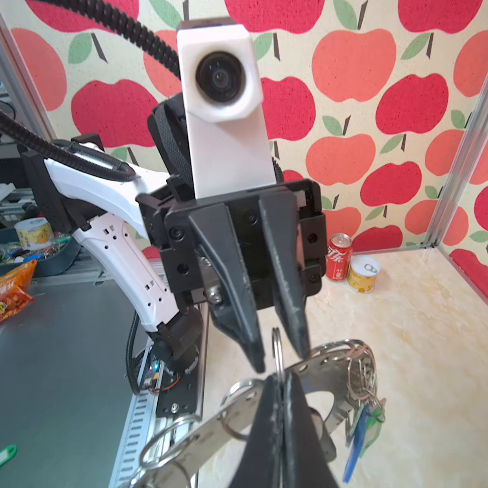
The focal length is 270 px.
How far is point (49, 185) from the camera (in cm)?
34.7
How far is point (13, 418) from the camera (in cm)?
49.1
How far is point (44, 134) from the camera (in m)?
0.575
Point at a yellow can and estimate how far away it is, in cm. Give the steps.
Position in the image: (364, 266)
Endpoints: (355, 290), (369, 256)
Apparent span = √((369 - 355)² + (290 - 256)²) = 37 px
True span ≈ 9.3 cm
Distance from the camera = focal length · true span / apparent span = 270 · 9.3 / 37 = 67.9 cm
